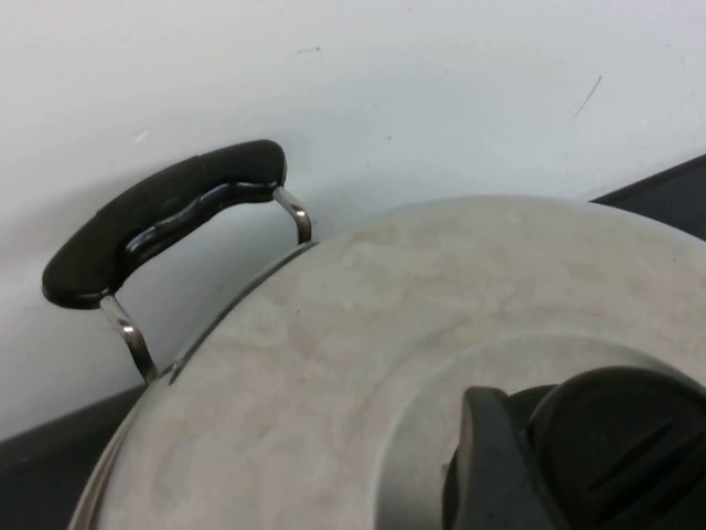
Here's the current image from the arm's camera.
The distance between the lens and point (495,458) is 0.087 m.
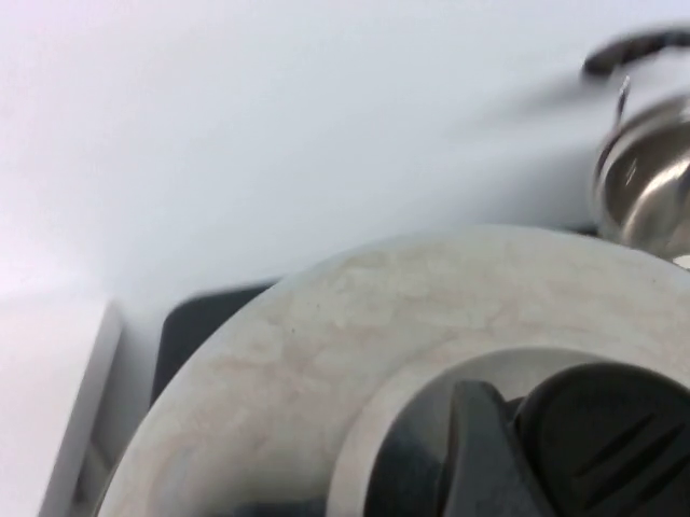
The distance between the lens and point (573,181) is 0.513 m.
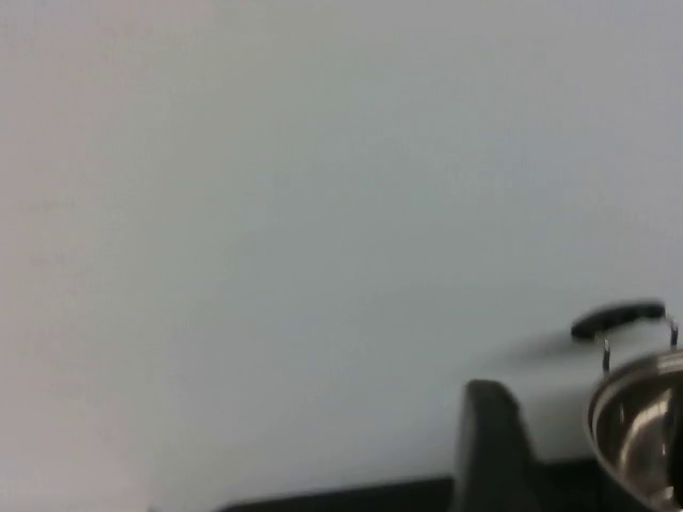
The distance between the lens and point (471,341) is 0.538 m.
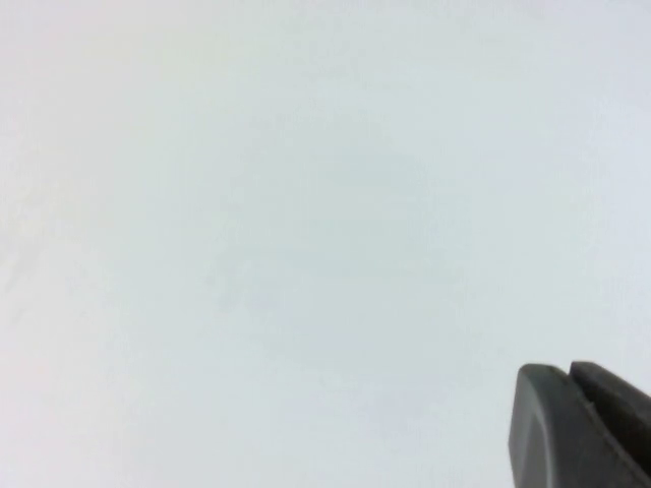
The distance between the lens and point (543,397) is 0.097 m.
